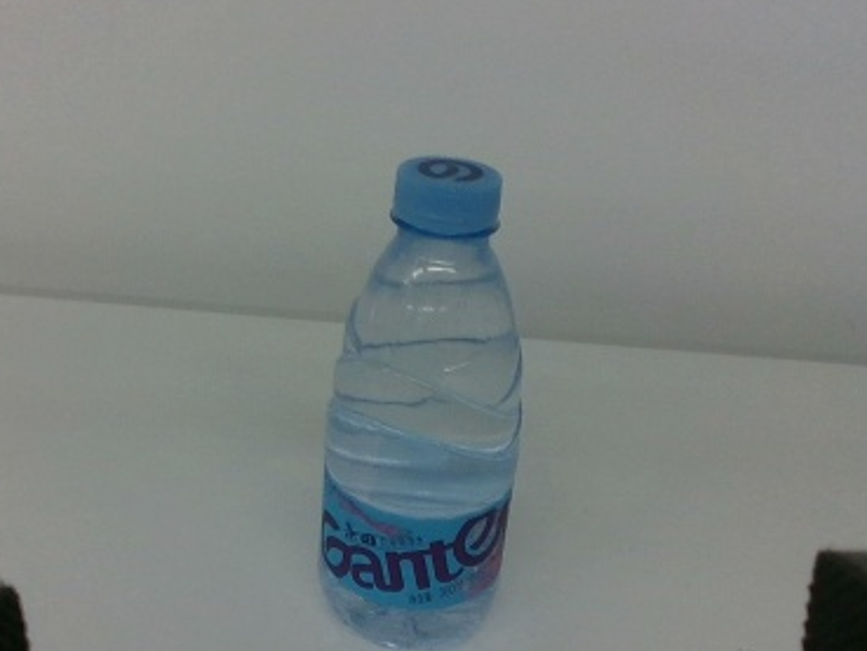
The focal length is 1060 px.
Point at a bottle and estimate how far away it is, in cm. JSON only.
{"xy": [424, 407], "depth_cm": 32.9}
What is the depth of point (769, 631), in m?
0.41
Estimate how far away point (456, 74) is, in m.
0.57
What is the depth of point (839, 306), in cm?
63.8
